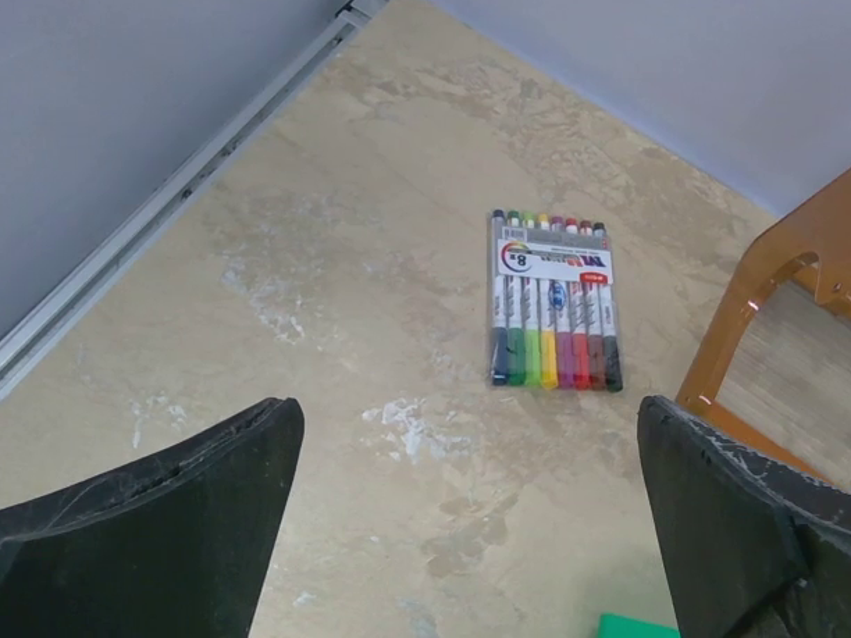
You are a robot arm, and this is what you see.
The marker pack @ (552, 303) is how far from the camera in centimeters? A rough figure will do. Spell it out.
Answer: forty-five centimetres
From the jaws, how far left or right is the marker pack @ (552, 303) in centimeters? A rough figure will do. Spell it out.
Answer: five centimetres to the right
